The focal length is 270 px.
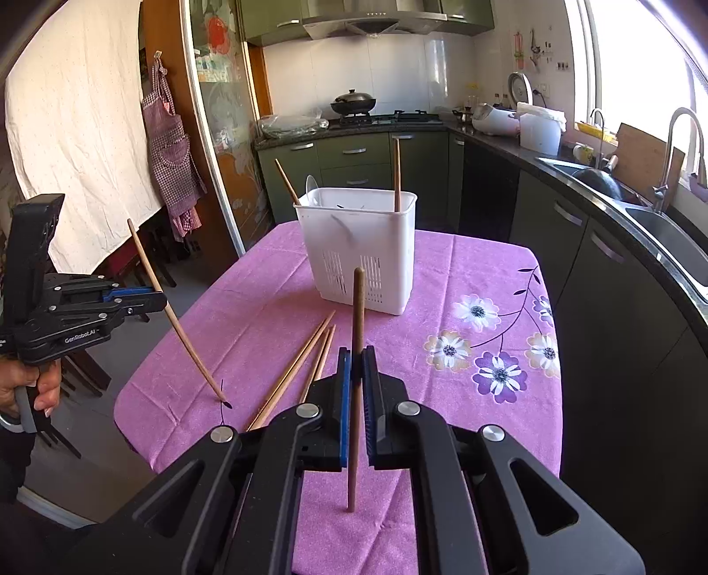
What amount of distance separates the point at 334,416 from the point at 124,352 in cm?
194.4

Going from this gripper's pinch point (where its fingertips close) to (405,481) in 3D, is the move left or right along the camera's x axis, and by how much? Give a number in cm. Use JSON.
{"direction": "right", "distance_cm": 4.9}

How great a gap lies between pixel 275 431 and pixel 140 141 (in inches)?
58.70

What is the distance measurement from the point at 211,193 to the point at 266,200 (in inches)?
25.08

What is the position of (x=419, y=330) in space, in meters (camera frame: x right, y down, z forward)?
(0.089, 0.051, 0.347)

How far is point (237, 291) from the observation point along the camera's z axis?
45.9cm

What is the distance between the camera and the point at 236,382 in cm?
31.4

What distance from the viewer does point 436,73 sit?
5.187 feet

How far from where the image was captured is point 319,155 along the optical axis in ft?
5.241

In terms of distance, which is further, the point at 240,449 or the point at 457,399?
the point at 457,399

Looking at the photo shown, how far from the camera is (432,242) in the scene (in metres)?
0.507

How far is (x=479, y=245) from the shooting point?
0.483 meters

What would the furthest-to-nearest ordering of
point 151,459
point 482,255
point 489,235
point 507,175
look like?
point 489,235 > point 507,175 > point 482,255 > point 151,459

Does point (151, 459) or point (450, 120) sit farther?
point (450, 120)

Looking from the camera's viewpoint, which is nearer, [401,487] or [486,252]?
[401,487]

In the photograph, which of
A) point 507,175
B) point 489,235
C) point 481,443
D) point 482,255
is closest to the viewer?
point 481,443

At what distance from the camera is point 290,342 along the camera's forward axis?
1.173ft

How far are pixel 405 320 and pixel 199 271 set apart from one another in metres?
1.989

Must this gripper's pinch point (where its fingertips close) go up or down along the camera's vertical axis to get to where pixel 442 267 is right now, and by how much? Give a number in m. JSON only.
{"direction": "up", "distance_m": 0.078}

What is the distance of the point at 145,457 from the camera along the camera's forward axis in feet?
0.730

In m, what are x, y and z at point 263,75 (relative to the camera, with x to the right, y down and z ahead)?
(-0.690, -1.703, 1.565)

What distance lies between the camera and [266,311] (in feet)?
1.343

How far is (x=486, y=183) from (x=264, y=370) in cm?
125.4

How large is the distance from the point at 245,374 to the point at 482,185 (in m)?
1.313

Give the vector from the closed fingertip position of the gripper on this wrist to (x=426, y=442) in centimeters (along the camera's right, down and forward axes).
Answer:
(2.0, 0.5, -6.4)

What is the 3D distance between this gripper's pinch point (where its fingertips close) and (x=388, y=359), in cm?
20.1

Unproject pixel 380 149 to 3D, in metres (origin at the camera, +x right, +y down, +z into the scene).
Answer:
(0.187, -0.910, 1.568)
